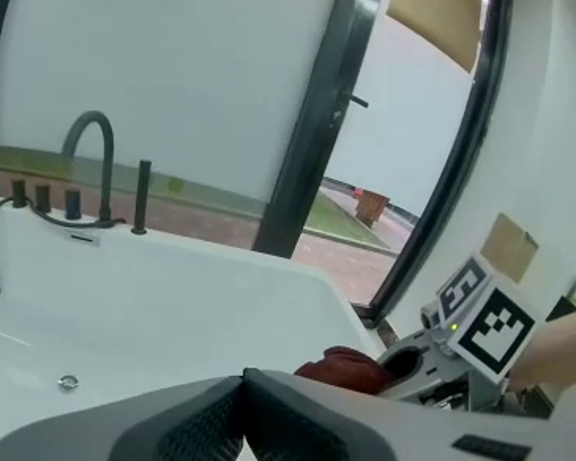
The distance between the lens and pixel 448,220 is 50 inches.
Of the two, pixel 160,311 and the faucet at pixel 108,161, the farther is pixel 160,311.
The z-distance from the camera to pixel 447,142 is 45 inches.
